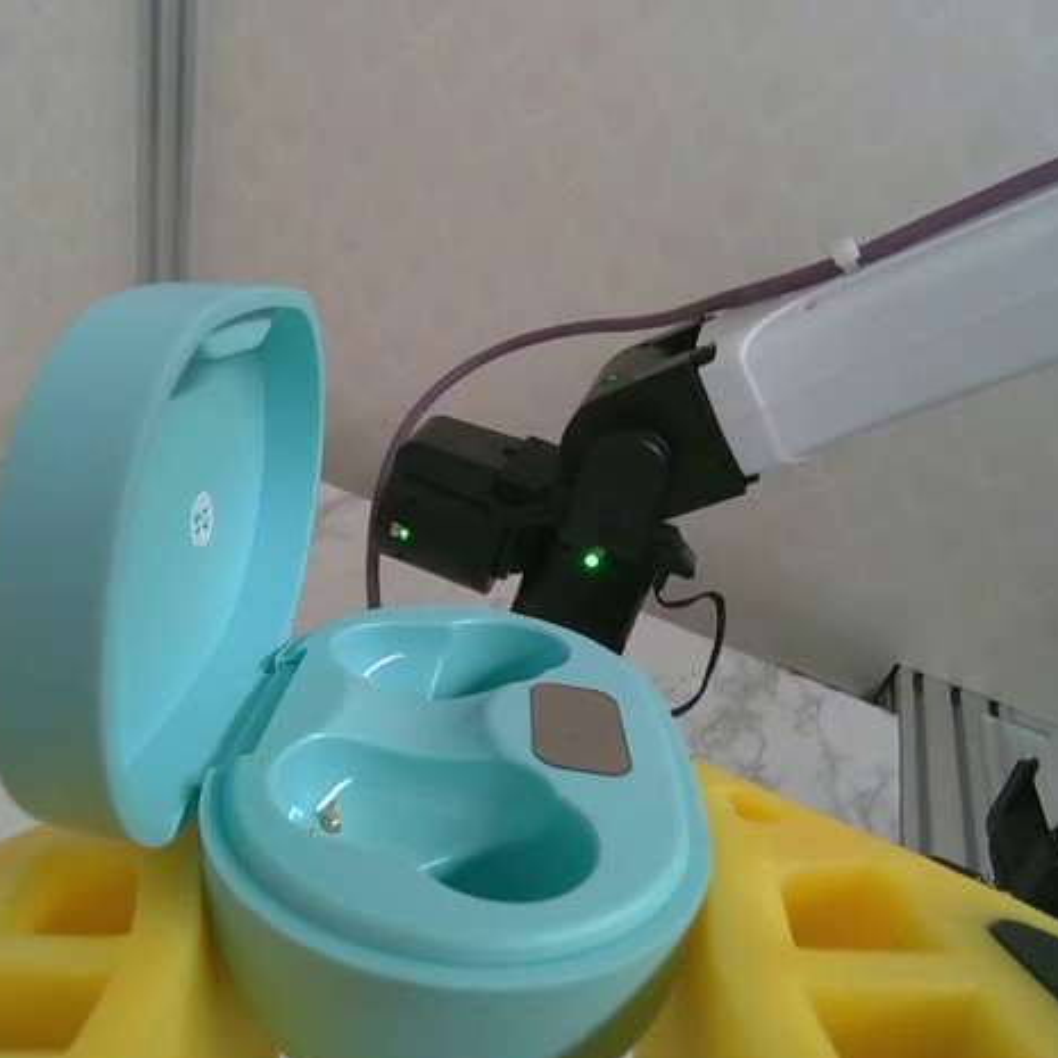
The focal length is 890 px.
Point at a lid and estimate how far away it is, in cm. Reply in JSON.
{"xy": [142, 415], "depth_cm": 5.7}
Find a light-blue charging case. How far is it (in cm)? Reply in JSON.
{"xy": [385, 915], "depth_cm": 5.6}
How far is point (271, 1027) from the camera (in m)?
0.064
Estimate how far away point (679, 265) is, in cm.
66.2
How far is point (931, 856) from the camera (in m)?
0.555
